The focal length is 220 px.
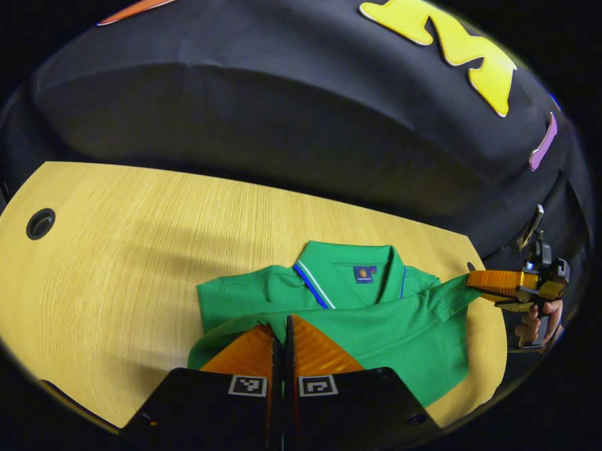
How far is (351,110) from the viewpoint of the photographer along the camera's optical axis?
0.695ft

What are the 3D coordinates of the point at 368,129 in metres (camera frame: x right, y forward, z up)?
(0.087, 0.235, 0.138)

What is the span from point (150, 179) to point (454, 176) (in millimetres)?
489

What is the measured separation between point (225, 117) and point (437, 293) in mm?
369

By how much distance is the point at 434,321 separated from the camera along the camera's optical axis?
0.21 meters

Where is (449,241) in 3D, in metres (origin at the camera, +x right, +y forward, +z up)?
(0.356, 0.416, -0.039)

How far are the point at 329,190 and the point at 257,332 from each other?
0.26 meters

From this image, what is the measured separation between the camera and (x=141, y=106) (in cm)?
15.7

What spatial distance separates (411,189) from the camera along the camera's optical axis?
1.103 ft

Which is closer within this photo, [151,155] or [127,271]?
[127,271]

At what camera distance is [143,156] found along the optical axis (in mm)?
216

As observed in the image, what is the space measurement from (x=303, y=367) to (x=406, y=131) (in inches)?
12.02

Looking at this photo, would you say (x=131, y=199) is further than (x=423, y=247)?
No

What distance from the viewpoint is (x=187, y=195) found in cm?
22.3

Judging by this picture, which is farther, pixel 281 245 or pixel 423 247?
pixel 423 247

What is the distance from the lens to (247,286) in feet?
0.57

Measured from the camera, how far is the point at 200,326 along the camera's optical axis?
0.14 metres

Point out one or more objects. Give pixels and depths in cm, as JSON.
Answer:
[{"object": "black booth wall", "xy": [275, 123], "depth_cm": 21.9}, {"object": "wooden table", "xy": [129, 255], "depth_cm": 14.6}, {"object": "green polo shirt", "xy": [395, 328], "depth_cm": 19.5}]
